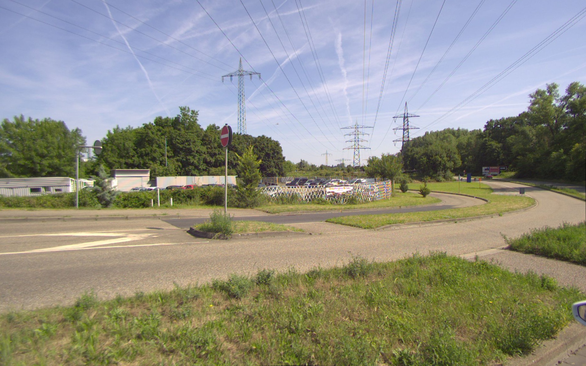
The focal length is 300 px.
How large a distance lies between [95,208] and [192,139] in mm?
67898

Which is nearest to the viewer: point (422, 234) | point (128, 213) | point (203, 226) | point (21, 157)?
point (203, 226)

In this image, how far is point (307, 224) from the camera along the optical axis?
37.2 feet

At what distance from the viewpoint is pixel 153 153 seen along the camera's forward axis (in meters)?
70.4

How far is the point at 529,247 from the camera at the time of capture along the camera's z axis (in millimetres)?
6612

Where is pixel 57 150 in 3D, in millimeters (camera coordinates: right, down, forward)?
(-33168, -4698, 41901)

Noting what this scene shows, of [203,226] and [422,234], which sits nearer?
[203,226]

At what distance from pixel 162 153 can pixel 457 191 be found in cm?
6407

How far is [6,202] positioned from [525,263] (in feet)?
63.4

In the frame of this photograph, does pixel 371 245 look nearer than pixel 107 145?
Yes

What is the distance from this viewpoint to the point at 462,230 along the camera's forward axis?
10.8 meters

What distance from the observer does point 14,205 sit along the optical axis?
1257cm

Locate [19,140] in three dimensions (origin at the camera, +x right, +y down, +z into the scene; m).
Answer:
(-34.96, -5.44, 38.10)

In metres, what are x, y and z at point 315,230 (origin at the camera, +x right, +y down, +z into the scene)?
(0.67, 1.41, 9.75)

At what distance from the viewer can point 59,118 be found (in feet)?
145

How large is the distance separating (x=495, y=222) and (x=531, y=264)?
8.62 m

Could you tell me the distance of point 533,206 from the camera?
25.1m

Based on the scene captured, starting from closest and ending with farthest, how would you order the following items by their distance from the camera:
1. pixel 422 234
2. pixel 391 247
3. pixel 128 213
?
pixel 391 247, pixel 422 234, pixel 128 213

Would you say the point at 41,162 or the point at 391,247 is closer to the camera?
the point at 391,247

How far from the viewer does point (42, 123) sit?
41.1 meters

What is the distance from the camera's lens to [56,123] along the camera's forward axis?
4421cm

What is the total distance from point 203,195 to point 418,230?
14.8 m

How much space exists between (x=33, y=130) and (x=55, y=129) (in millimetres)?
3213
